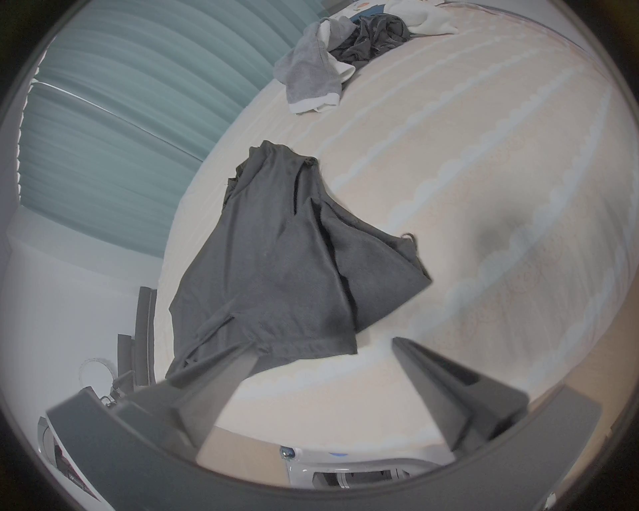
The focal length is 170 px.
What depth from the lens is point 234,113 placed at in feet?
3.40

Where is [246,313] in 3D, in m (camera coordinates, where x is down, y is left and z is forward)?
(0.075, 0.092, 0.205)

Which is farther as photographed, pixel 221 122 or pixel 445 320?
pixel 221 122

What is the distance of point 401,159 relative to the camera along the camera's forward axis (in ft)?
0.47

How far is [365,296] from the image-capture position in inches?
5.06

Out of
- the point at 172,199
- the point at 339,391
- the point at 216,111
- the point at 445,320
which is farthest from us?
the point at 172,199

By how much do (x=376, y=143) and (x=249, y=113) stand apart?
86.7 cm

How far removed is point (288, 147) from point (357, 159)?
135 millimetres

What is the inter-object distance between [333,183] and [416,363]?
7.05 inches

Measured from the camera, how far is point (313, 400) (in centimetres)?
12.8

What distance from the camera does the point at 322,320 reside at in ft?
0.47

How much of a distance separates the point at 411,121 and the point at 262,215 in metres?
0.23

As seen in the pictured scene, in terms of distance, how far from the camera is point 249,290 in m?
0.21

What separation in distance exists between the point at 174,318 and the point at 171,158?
4.910ft

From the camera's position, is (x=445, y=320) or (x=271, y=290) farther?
(x=271, y=290)

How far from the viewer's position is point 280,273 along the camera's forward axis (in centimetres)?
18.8

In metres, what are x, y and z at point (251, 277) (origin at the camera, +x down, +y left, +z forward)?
(0.030, 0.091, 0.223)

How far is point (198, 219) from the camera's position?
0.51 m

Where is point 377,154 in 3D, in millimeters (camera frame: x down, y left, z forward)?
(-107, -62, 162)

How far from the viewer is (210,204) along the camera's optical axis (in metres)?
0.47

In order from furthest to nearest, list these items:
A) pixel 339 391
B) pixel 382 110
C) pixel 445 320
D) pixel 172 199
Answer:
pixel 172 199
pixel 382 110
pixel 339 391
pixel 445 320

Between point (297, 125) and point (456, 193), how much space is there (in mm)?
309
